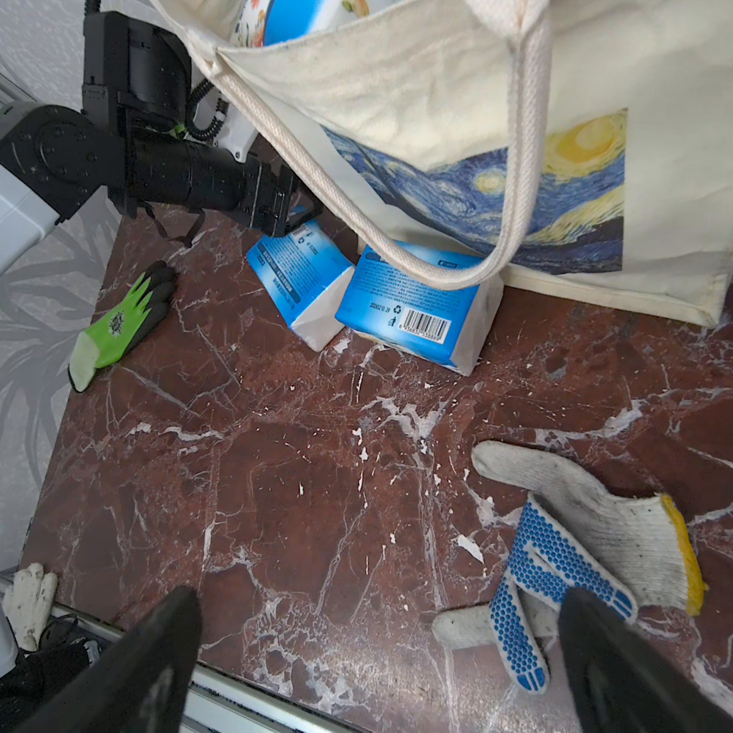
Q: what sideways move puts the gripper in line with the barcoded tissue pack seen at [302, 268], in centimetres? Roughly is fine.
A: 8 cm left.
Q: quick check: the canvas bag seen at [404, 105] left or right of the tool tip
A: Right.
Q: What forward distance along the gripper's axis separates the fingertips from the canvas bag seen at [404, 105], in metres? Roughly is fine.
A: 0.17 m.
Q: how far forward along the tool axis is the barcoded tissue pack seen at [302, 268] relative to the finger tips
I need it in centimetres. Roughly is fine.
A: 38 cm.
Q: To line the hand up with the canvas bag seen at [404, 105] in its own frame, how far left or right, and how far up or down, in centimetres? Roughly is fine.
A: 1 cm right and 11 cm up.
